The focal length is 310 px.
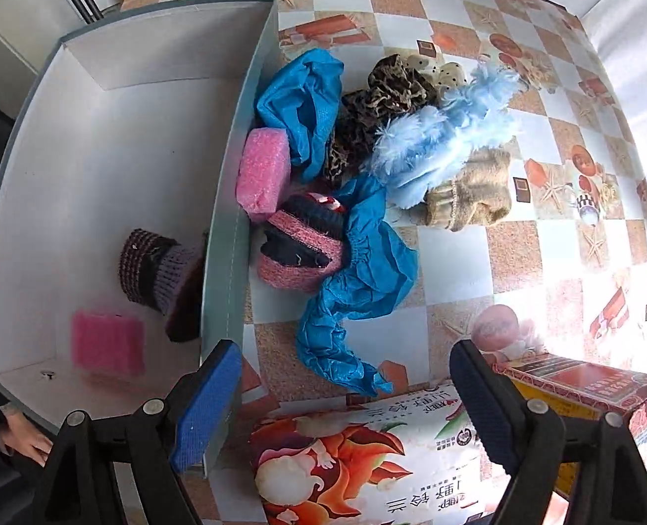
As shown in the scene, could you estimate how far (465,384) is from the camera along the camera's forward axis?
0.308 ft

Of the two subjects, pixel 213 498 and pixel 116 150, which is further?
pixel 116 150

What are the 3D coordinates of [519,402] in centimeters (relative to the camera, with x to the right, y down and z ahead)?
(5.6, 4.1, 6.8)

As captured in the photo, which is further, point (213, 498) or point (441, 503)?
point (213, 498)

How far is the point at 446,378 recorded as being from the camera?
0.736 feet

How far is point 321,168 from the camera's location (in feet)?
0.664

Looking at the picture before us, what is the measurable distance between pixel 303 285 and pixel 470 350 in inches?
4.57

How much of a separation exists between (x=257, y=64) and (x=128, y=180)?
0.514ft

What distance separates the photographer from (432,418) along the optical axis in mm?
165

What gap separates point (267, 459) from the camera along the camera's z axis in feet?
0.501

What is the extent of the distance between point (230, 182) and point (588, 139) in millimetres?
422

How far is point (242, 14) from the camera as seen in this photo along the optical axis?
15.3 centimetres

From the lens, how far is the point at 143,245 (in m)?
0.172

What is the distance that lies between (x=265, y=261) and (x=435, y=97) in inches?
6.80

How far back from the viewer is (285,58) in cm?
23.8

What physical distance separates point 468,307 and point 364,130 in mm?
162

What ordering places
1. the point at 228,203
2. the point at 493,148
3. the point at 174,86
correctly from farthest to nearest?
the point at 174,86 > the point at 493,148 > the point at 228,203

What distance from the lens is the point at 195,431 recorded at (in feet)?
0.239

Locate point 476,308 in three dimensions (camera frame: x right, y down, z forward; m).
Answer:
(0.128, 0.039, 0.229)

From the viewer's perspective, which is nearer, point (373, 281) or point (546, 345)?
point (373, 281)

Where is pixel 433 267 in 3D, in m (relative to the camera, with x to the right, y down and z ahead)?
(0.087, 0.004, 0.230)

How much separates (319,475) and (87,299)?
9.18 inches

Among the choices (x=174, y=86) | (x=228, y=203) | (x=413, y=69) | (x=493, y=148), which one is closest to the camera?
(x=228, y=203)
